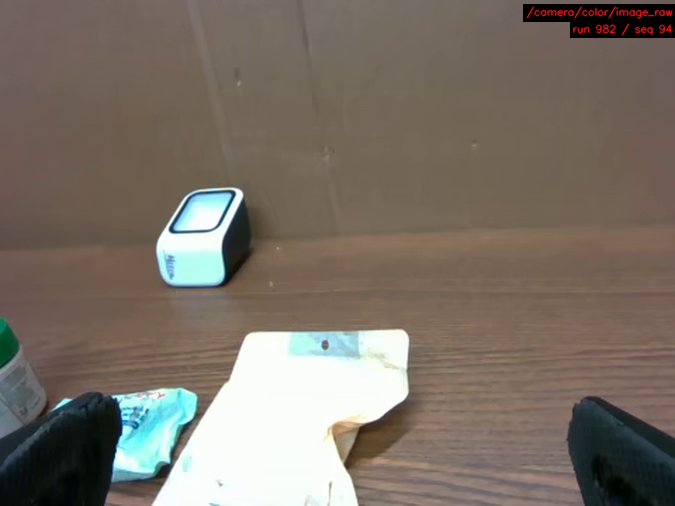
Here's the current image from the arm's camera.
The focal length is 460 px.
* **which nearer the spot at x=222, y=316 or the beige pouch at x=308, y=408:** The beige pouch at x=308, y=408
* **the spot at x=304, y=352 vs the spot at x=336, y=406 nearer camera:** The spot at x=336, y=406
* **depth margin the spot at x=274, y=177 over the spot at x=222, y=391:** 30 cm
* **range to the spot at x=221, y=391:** 36 cm
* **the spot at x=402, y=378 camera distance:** 33 cm
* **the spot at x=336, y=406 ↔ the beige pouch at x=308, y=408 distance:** 2 cm
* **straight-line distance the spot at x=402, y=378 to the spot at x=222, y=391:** 14 cm
